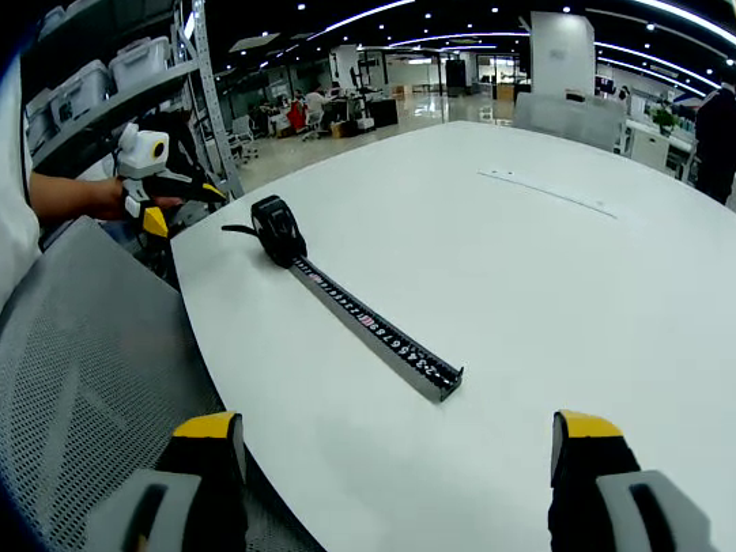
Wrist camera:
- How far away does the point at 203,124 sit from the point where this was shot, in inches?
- Roughly 46.3 inches from the viewpoint.
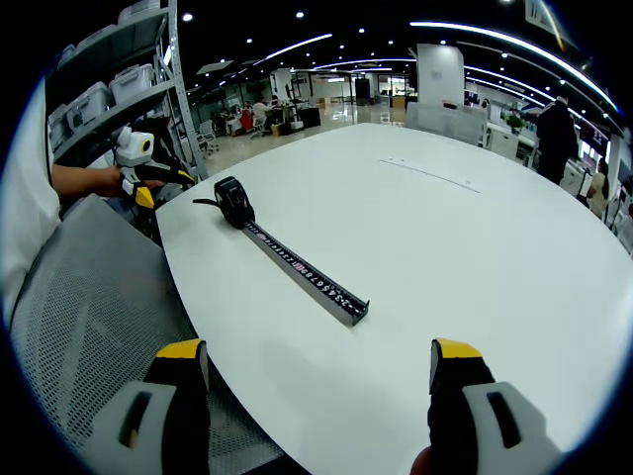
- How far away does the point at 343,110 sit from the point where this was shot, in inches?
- Roughly 191.6 inches from the viewpoint.
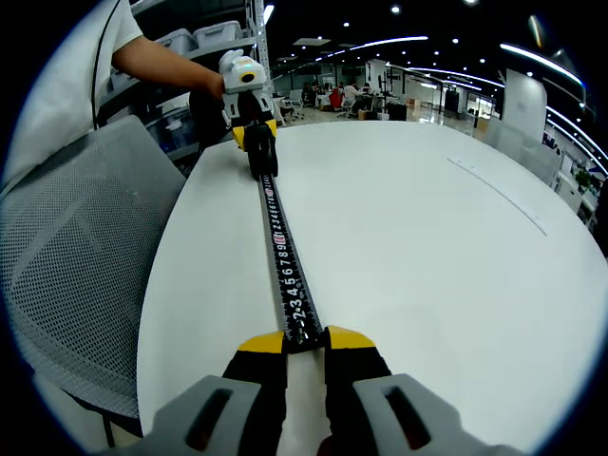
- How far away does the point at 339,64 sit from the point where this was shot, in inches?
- Roughly 173.1 inches from the viewpoint.
